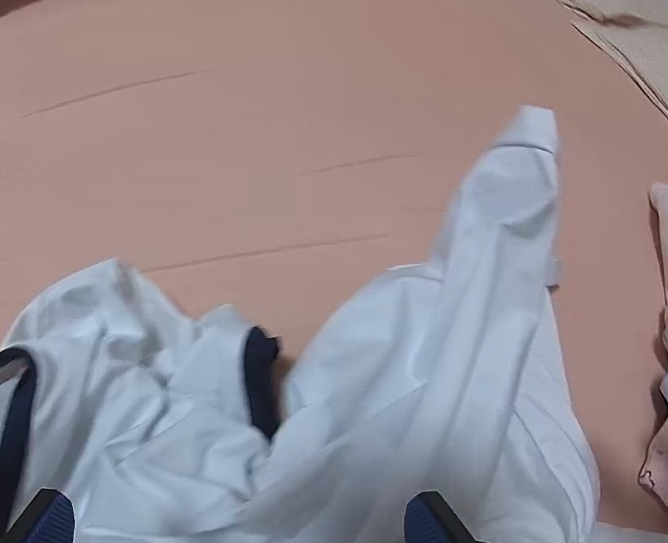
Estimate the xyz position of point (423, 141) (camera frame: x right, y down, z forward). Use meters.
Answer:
(0.074, -0.106, 0.352)

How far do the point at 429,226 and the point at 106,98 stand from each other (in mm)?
297

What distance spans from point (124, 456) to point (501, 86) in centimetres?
44.6

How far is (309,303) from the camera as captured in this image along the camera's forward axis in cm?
27.5

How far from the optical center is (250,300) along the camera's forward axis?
273 millimetres

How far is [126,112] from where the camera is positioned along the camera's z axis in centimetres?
34.8

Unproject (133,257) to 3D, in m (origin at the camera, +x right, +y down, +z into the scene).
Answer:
(-0.131, -0.013, 0.280)

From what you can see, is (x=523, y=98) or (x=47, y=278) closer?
(x=47, y=278)

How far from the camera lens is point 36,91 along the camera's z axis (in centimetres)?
36.5

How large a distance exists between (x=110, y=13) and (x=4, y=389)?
47.4cm

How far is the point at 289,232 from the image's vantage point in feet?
0.979

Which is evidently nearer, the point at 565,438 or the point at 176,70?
the point at 565,438

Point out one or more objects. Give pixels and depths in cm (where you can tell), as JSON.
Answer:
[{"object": "pale blue shirt", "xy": [317, 491]}, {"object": "pink sheet", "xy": [170, 160], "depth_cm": 32.2}]

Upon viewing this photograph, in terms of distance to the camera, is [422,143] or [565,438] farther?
[422,143]

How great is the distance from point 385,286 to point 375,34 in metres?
0.305

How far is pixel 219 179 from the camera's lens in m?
0.316

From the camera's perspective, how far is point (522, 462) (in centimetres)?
21.5

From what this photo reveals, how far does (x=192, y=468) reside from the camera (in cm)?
18.8
